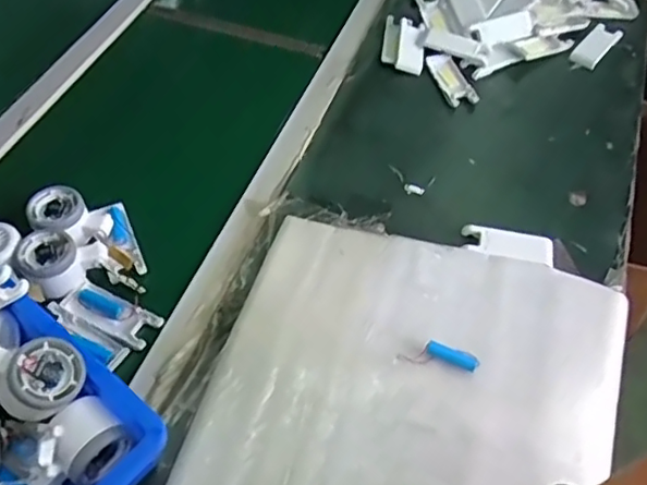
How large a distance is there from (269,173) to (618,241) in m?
0.412

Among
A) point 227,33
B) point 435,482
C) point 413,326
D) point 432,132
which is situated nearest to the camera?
point 435,482

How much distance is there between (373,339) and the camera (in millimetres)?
641

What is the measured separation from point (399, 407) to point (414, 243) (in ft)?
0.636

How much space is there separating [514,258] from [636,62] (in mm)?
408

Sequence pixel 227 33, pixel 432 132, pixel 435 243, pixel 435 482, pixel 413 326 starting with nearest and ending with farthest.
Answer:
pixel 435 482
pixel 413 326
pixel 435 243
pixel 432 132
pixel 227 33

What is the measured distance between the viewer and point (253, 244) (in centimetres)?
71.3

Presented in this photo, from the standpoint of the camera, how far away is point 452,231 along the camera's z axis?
0.742 meters

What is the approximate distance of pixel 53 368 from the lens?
1.724ft

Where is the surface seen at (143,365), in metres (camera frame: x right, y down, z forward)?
(-0.180, 0.123, 0.643)

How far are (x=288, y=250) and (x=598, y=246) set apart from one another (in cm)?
35.0

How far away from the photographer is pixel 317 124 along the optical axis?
828 millimetres

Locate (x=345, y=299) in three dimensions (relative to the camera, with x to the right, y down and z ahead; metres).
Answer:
(0.023, 0.058, 0.663)

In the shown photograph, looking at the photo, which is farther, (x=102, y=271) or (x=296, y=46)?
(x=296, y=46)

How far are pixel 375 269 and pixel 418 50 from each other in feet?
1.268

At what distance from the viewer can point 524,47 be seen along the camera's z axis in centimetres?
92.7

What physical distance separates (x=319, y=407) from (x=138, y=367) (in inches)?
7.27

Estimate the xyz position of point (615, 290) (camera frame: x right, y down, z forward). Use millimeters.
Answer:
(315, 52, 690)

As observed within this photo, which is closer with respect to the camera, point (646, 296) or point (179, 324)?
point (179, 324)

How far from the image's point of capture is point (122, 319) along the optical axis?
0.657 metres

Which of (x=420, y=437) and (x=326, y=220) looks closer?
(x=420, y=437)

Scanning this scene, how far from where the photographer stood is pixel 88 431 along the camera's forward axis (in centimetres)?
52.5

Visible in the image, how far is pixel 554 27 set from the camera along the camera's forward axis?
3.094ft
